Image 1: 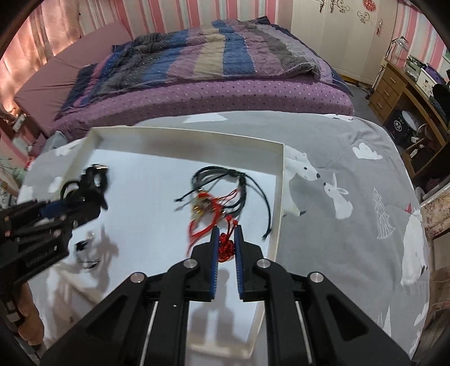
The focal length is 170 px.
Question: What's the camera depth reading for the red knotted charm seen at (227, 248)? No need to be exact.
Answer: 5 inches.

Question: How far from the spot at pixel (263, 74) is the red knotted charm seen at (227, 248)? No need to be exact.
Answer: 35 inches.

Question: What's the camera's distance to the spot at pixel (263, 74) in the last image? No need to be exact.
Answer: 29 inches.

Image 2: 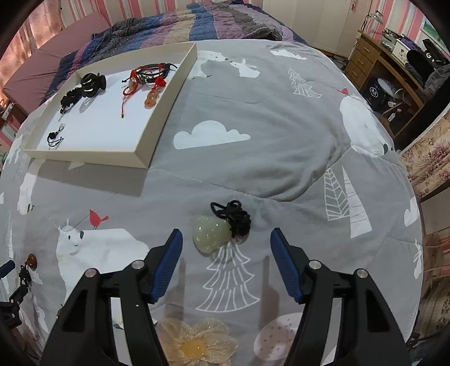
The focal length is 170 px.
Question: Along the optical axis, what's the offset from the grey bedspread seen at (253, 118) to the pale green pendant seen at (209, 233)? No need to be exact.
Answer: -2 inches.

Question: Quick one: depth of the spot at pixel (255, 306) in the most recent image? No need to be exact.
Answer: 5 inches.

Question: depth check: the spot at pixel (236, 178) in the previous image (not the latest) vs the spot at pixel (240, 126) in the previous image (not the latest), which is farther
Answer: The spot at pixel (240, 126) in the previous image (not the latest).

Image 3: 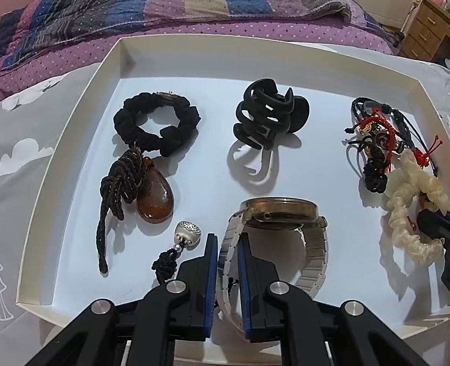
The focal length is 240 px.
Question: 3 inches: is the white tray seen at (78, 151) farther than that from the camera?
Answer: Yes.

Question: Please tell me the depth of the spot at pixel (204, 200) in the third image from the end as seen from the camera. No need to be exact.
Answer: 7 inches.

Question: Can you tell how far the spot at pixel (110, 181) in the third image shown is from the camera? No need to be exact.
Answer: 5 inches.

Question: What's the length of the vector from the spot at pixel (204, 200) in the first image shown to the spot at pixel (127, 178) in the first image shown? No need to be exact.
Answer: 5 inches.

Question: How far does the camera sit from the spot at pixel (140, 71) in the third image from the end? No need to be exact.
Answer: 34 inches.

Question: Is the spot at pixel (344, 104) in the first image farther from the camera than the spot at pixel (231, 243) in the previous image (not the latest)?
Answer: Yes.

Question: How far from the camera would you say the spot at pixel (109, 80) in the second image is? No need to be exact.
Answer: 9 inches.

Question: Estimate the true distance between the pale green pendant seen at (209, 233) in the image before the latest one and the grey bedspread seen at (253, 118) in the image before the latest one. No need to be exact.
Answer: 5 inches.

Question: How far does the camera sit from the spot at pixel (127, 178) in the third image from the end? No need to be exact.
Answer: 9 inches.

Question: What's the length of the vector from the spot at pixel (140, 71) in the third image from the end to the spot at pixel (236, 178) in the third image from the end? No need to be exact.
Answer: 44 inches.

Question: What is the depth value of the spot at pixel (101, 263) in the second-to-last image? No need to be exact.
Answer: 5 inches.

